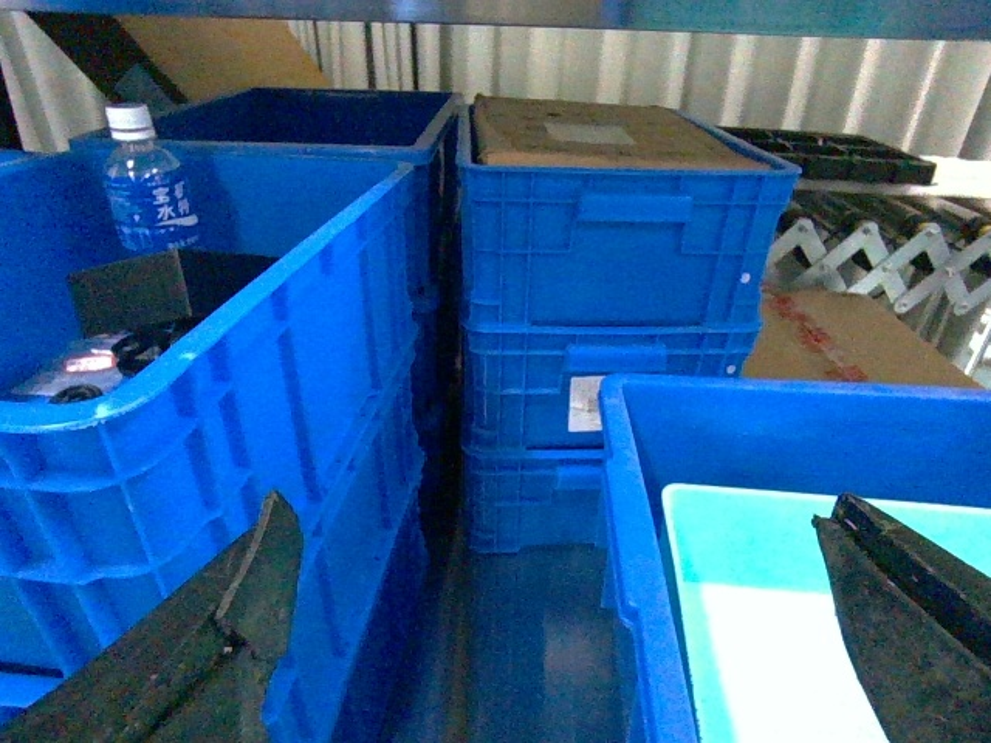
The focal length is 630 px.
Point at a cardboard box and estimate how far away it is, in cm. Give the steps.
Pixel: (517, 132)
Opposite edges: (476, 130), (725, 144)
Size in pixels = sqrt((725 - 476)^2 + (144 - 130)^2) = 249 px
True size: about 28.0 cm
Distance from the camera = focal length * true size / size in pixels = 630 * 28.0 / 249 = 70.8 cm
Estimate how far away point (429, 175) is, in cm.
60.0
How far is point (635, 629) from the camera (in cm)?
30.4
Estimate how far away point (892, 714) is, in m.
0.085
